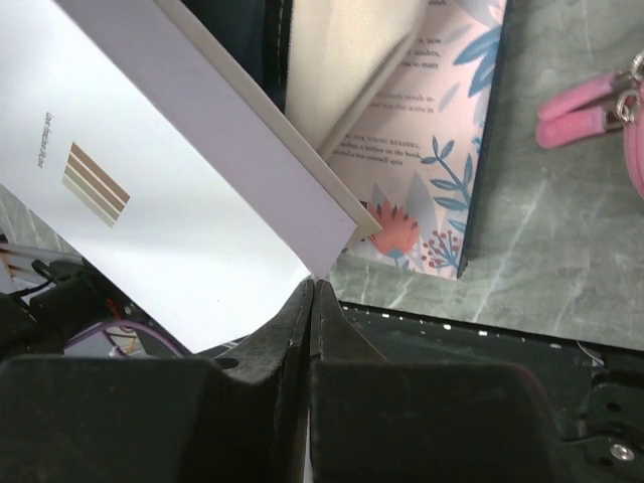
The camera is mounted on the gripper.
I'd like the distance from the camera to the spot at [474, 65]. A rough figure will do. That's 16 cm.
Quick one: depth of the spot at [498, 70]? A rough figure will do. Around 16 cm.
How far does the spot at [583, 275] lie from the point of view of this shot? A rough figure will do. About 19 cm.
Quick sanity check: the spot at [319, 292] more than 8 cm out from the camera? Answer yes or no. Yes.
